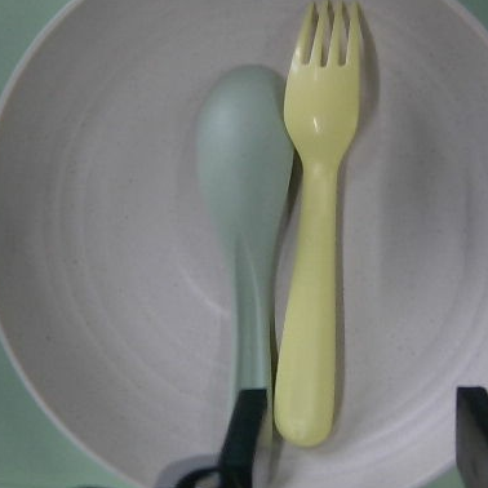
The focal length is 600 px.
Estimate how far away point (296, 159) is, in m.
0.221
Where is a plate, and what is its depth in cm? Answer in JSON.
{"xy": [105, 275], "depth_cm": 23.2}
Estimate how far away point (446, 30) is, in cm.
20.2
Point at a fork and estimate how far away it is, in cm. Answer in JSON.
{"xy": [323, 75], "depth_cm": 20.6}
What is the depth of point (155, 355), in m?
0.233
